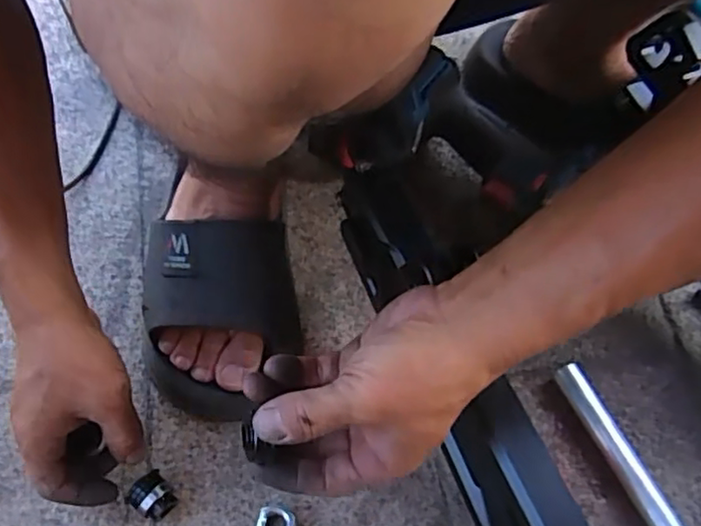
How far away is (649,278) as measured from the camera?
0.275 metres

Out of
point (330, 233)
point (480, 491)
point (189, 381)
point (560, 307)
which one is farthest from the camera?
point (330, 233)

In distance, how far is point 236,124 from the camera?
21.1 centimetres

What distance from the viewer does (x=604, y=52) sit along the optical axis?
0.530m

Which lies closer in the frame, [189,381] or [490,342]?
[490,342]

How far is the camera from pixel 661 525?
0.419 metres

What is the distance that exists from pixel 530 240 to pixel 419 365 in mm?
73

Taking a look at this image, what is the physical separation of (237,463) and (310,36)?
1.106 feet

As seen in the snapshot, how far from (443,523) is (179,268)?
10.03 inches

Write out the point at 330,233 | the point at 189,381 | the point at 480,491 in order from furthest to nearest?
the point at 330,233
the point at 189,381
the point at 480,491

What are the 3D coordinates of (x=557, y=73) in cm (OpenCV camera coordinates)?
(16.2, -14.5, 56.1)

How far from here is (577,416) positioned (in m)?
0.464

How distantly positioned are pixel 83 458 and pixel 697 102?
1.207 ft

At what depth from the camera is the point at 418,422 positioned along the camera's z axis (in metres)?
0.288

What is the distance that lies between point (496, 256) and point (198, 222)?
0.232 meters

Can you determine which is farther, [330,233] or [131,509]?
[330,233]

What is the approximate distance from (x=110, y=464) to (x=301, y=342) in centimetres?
16.7

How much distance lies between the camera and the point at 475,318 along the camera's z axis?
289 mm

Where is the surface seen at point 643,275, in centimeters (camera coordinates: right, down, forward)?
(11.8, 0.7, 27.5)

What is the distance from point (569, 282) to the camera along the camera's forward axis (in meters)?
0.280

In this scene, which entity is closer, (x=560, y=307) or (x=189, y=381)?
(x=560, y=307)

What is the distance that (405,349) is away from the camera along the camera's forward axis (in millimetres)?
287

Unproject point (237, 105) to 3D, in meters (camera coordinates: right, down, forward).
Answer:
(-0.034, -0.045, 0.198)
